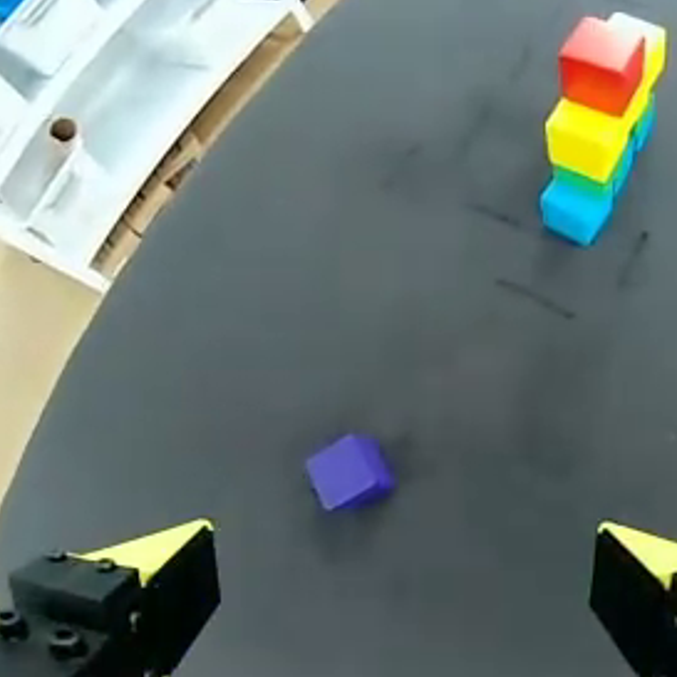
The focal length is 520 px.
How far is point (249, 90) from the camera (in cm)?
156.3
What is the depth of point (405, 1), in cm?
40.0
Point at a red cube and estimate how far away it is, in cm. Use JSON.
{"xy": [603, 55], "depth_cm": 17.9}
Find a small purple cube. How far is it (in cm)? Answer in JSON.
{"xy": [348, 472], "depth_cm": 25.5}
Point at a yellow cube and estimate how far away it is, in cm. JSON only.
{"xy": [586, 142], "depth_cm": 20.6}
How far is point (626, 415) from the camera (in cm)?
24.9
